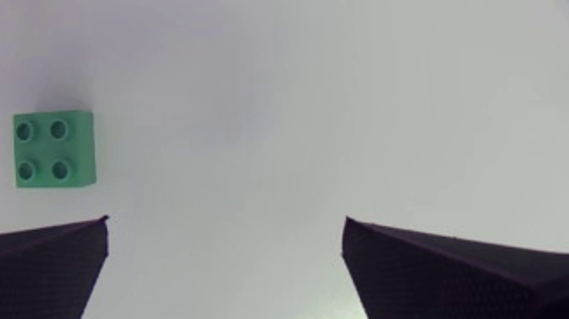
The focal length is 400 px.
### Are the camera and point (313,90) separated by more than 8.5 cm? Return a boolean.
True

